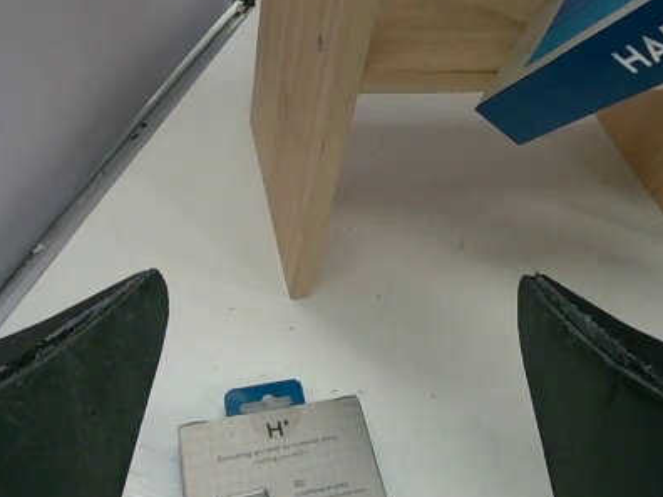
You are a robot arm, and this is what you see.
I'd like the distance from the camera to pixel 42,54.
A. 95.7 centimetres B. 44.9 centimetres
B. 44.9 centimetres

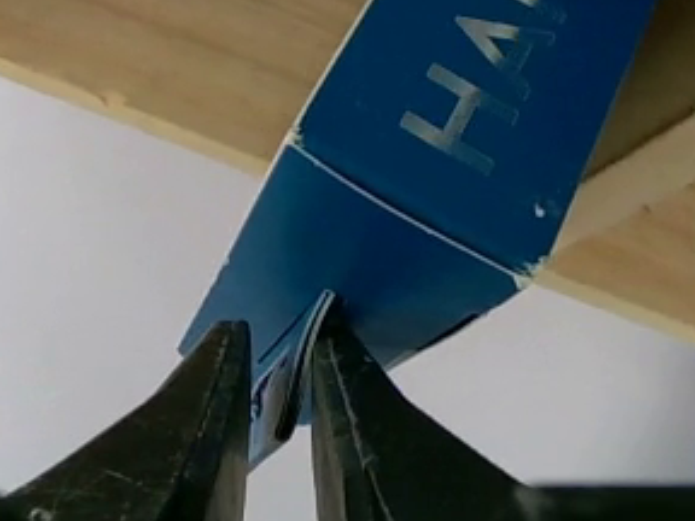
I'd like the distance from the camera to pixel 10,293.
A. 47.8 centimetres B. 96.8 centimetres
A. 47.8 centimetres

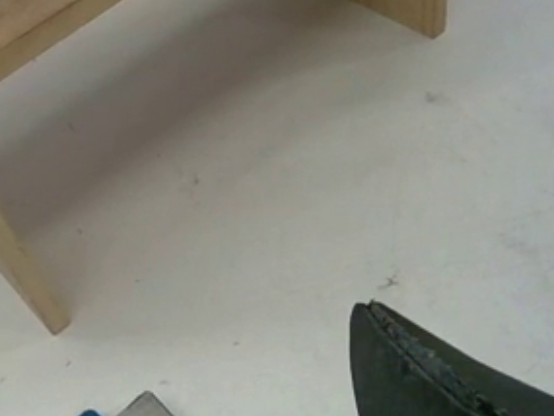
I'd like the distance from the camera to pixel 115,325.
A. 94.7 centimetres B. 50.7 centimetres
B. 50.7 centimetres

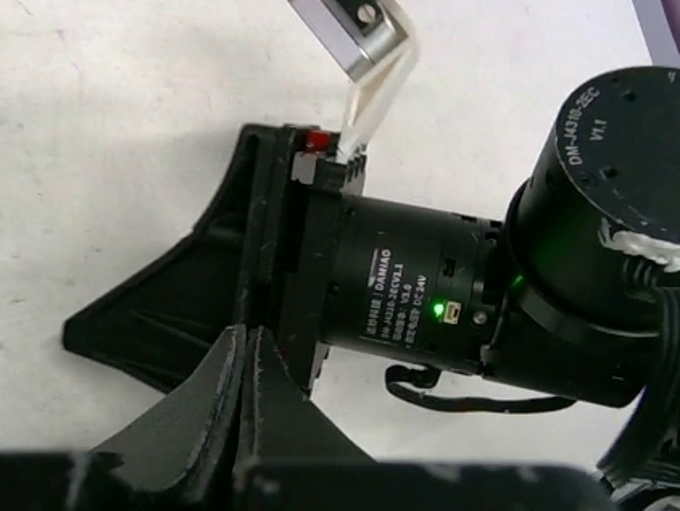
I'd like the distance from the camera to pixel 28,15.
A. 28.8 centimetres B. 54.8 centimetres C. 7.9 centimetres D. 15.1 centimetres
A. 28.8 centimetres

